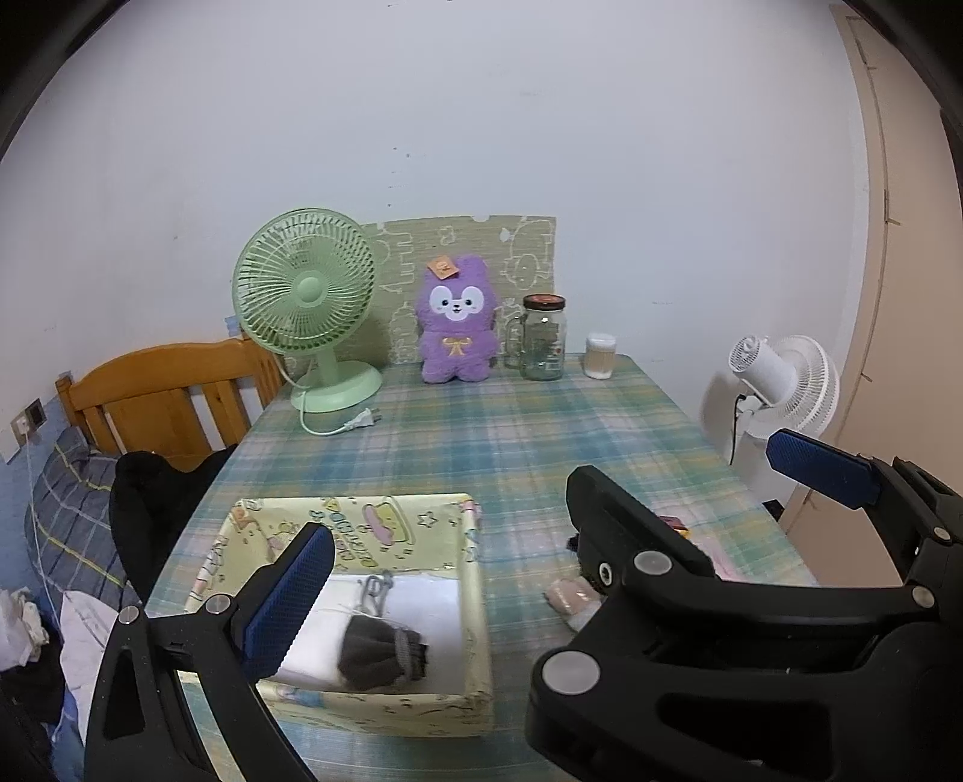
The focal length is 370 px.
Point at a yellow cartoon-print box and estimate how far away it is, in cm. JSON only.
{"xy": [413, 533], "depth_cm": 27.0}
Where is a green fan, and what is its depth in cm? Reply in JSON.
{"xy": [306, 270], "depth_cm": 42.8}
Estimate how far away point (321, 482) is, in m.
0.423
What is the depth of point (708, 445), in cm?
46.4
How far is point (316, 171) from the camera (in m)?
0.511
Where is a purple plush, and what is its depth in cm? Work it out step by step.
Pixel: (456, 308)
Opposite edges: (419, 320), (492, 317)
Apparent span = sqrt((492 - 419)**2 + (320 - 317)**2) = 73 px
Actual span ~ 12.7 cm
Distance = focal length * actual span / apparent span = 370 * 12.7 / 73 = 64.4 cm
